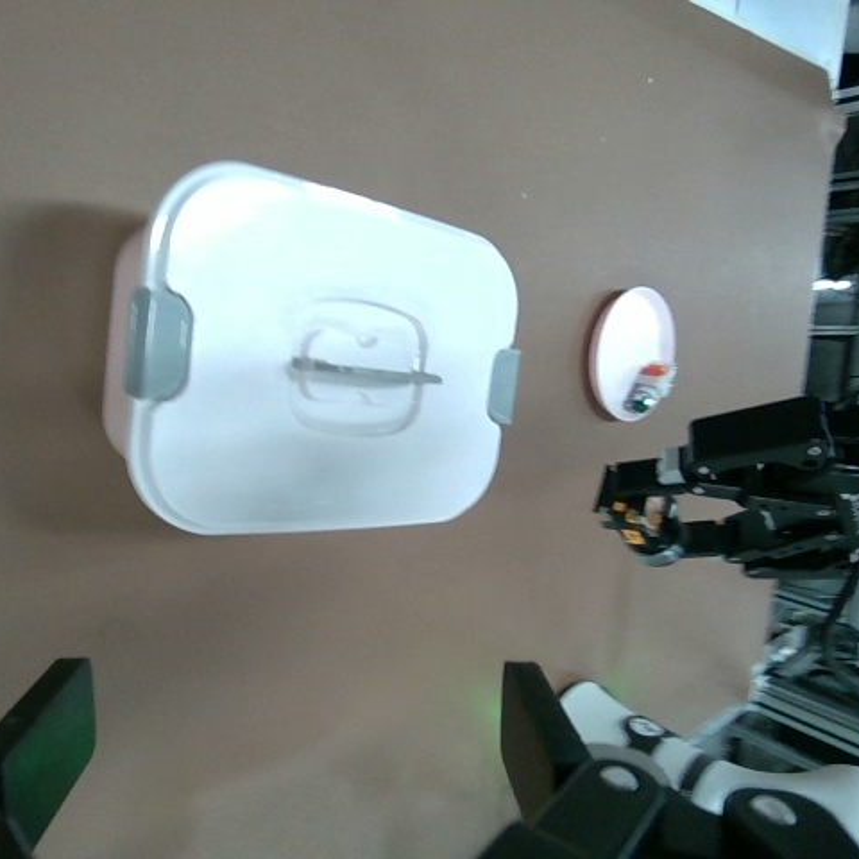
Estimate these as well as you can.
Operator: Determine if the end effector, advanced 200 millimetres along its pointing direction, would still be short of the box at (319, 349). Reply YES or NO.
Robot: YES
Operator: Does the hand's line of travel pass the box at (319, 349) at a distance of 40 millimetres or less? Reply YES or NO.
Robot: NO
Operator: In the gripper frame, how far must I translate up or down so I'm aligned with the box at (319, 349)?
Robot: up 94 millimetres
